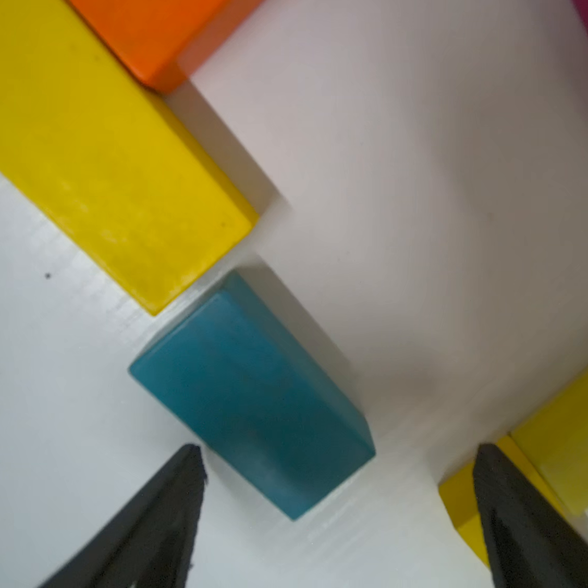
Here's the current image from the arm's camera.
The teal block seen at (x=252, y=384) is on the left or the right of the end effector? left
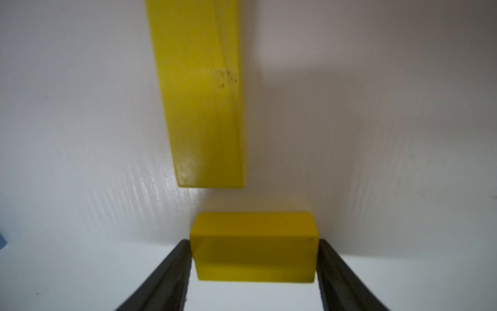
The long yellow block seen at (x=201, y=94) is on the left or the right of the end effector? left
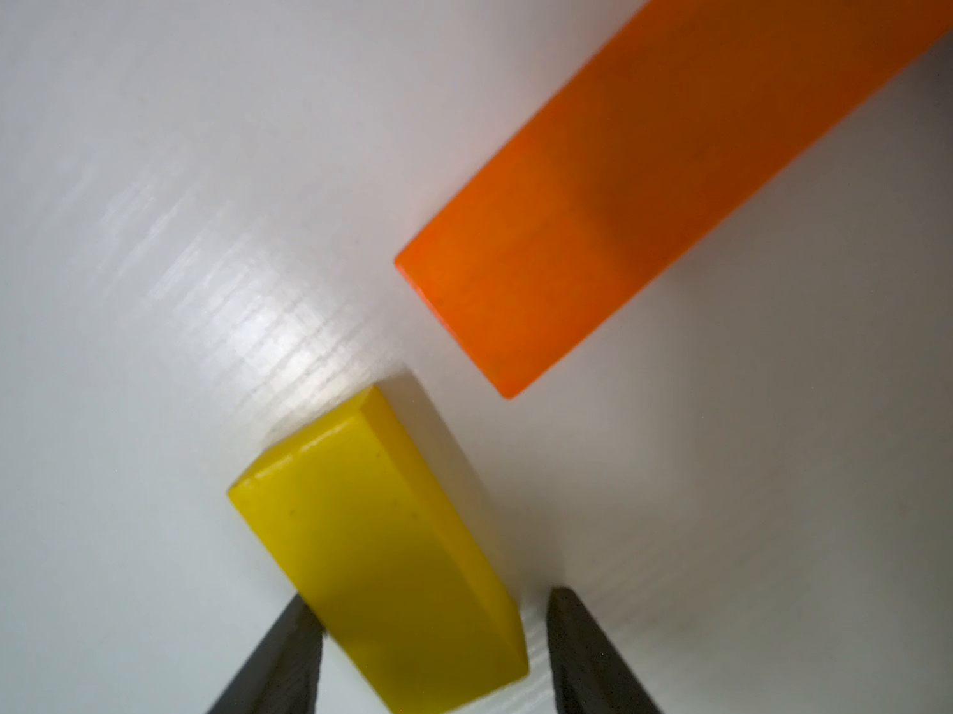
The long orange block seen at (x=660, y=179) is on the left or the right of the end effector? right
